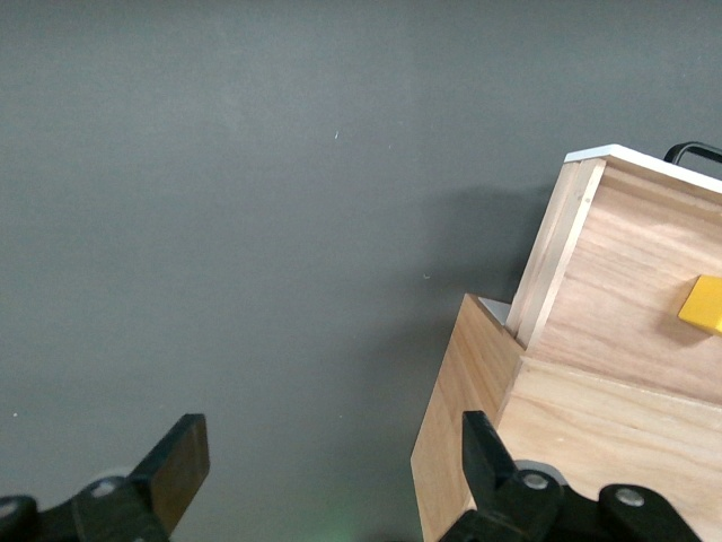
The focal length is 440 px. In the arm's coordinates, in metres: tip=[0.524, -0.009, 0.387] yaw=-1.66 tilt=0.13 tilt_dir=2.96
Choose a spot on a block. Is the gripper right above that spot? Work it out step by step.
Block: pixel (704, 305)
Spot straight below the gripper: (359, 258)
Offset right in the picture: about 0.340 m
Offset up in the picture: about -0.030 m
Picture right, in the arm's axes = (cos(yaw), sin(yaw)) = (cos(-1.66), sin(-1.66)) = (-0.089, -0.996)
Picture up, in the arm's axes = (-sin(yaw), cos(yaw)) = (0.996, -0.089)
Move = offset right * picture right + offset up * picture up = 0.340 * (-0.089, -0.996) + (-0.030) * (0.996, -0.089) = (-0.060, -0.336) m
Target = tip + move = (0.524, -0.009) + (-0.060, -0.336) = (0.464, -0.345) m
Length of the move = sqrt((-0.060)^2 + (-0.336)^2) = 0.341 m
Lined up (within 0.02 m)? 0.341 >= 0.02, so no
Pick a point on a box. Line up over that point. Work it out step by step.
Box: pixel (448, 407)
Spot straight below the gripper: (359, 258)
Offset right in the picture: about 0.101 m
Offset up in the picture: about -0.165 m
Picture right, in the arm's axes = (cos(yaw), sin(yaw)) = (cos(-1.66), sin(-1.66)) = (-0.089, -0.996)
Picture up, in the arm's axes = (-sin(yaw), cos(yaw)) = (0.996, -0.089)
Move = offset right * picture right + offset up * picture up = 0.101 * (-0.089, -0.996) + (-0.165) * (0.996, -0.089) = (-0.173, -0.086) m
Target = tip + move = (0.524, -0.009) + (-0.173, -0.086) = (0.351, -0.095) m
Length of the move = sqrt((-0.173)^2 + (-0.086)^2) = 0.193 m
Lined up before moving (within 0.02 m)? 0.193 >= 0.02, so no
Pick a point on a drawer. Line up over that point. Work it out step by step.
Drawer: pixel (631, 272)
Spot straight below the gripper: (359, 258)
Offset right in the picture: about 0.275 m
Offset up in the picture: about 0.001 m
Picture right, in the arm's axes = (cos(yaw), sin(yaw)) = (cos(-1.66), sin(-1.66)) = (-0.089, -0.996)
Picture up, in the arm's axes = (-sin(yaw), cos(yaw)) = (0.996, -0.089)
Move = offset right * picture right + offset up * picture up = 0.275 * (-0.089, -0.996) + 0.001 * (0.996, -0.089) = (-0.023, -0.274) m
Target = tip + move = (0.524, -0.009) + (-0.023, -0.274) = (0.501, -0.283) m
Length of the move = sqrt((-0.023)^2 + (-0.274)^2) = 0.275 m
Lined up before moving (within 0.02 m)? 0.275 >= 0.02, so no
